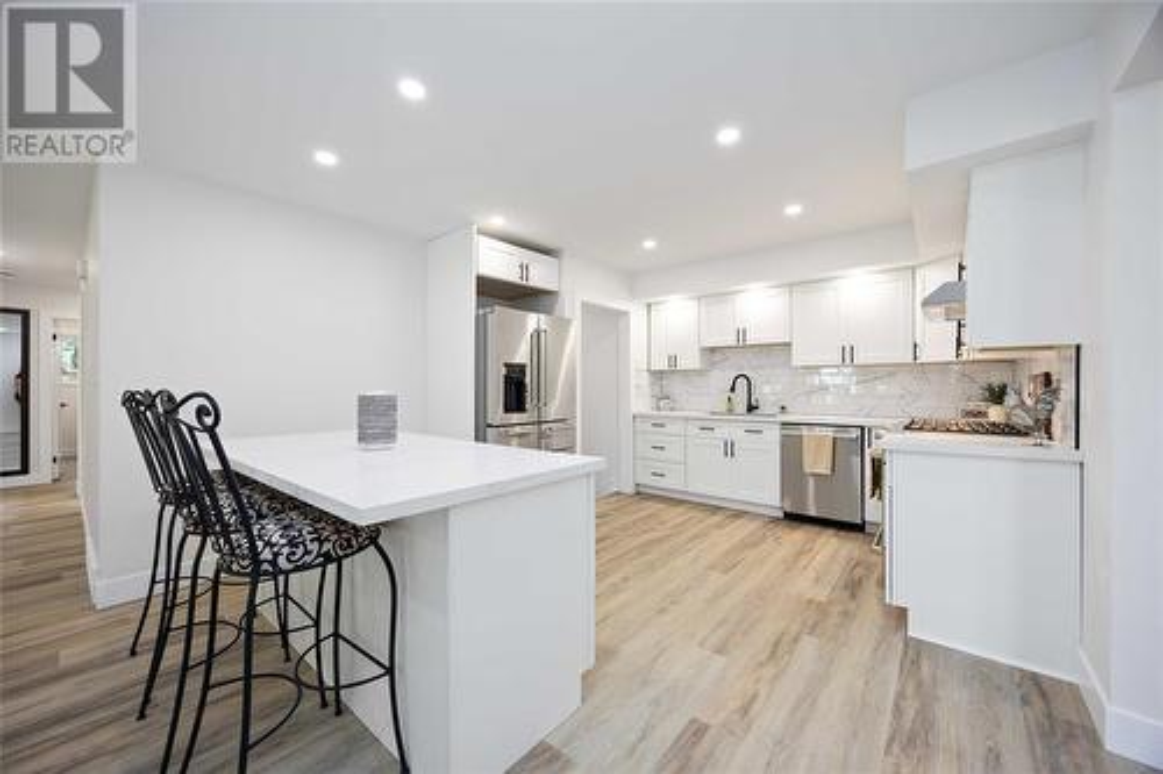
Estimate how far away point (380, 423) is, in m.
2.08
